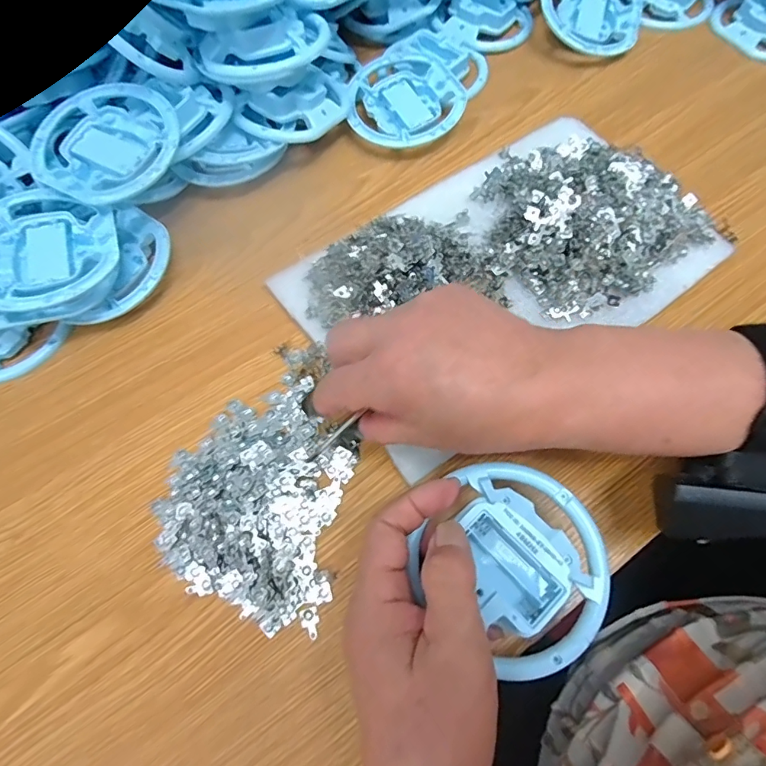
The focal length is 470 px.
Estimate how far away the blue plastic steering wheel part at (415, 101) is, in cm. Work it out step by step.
Edge pixels: (350, 100), (468, 100)
Physical size ≈ 10.7 cm
Apparent size = 468 - 350 = 118 px
Distance = focal length · physical size / apparent size = 470 · 10.7 / 118 = 42.6 cm
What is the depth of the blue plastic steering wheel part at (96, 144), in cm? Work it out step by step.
Edge pixels: (30, 147), (179, 146)
Physical size ≈ 10.9 cm
Apparent size = √((179 - 30)² + (147 - 146)²) = 149 px
Distance = focal length · physical size / apparent size = 470 · 10.9 / 149 = 34.4 cm
